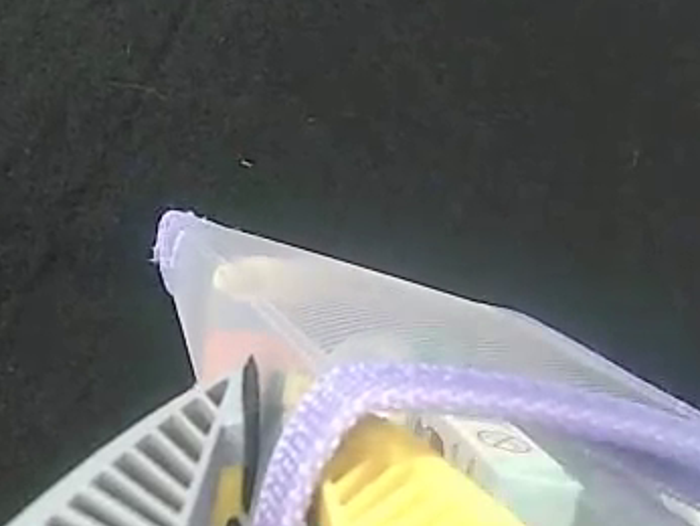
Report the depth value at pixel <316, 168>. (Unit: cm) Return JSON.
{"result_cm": 31.1}

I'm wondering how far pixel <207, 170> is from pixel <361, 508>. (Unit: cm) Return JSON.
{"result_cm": 20.7}

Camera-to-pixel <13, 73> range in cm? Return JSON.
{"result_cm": 28.9}

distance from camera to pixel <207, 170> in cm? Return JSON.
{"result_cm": 30.0}

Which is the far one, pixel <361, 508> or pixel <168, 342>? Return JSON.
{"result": "pixel <168, 342>"}

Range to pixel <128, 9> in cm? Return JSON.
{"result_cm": 30.6}

